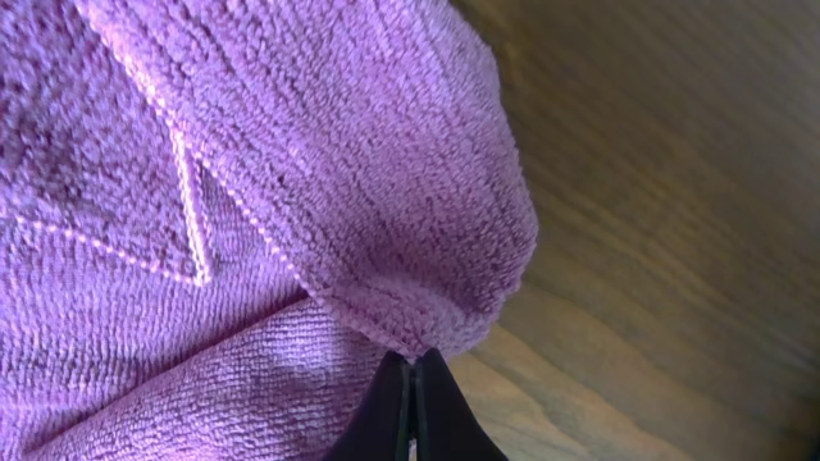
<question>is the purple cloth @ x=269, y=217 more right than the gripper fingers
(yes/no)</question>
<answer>no</answer>
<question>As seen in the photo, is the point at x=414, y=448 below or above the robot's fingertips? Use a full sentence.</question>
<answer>The point at x=414, y=448 appears below the robot's fingertips in the photo.</answer>
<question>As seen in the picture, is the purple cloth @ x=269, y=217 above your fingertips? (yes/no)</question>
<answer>Yes.</answer>
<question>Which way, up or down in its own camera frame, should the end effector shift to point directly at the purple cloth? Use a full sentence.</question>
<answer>Seen from the hand camera, aiming at the purple cloth calls for a shift up.</answer>
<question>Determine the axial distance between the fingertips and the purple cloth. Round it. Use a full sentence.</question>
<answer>The purple cloth lies ahead of the gripper tips, along the gripper axis, by 0.03 m.</answer>
